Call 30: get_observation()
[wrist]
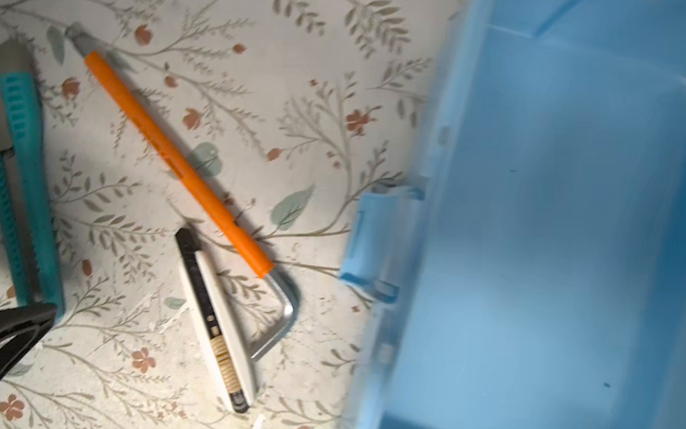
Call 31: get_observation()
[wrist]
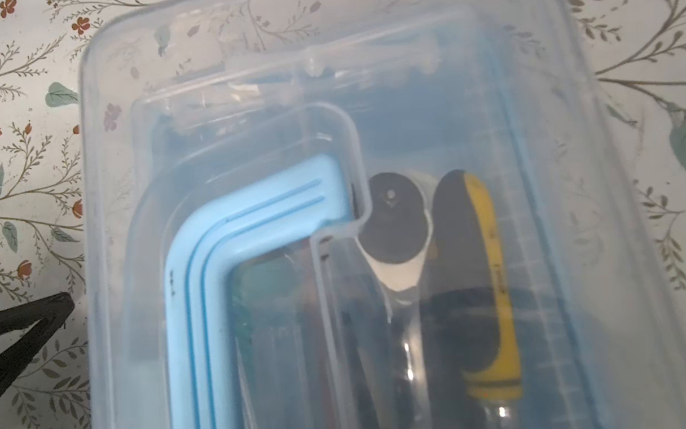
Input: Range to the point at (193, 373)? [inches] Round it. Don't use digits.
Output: four inches
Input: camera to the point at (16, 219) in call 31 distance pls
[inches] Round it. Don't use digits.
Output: nine inches
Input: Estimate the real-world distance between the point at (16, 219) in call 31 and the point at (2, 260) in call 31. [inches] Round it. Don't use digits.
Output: one inch
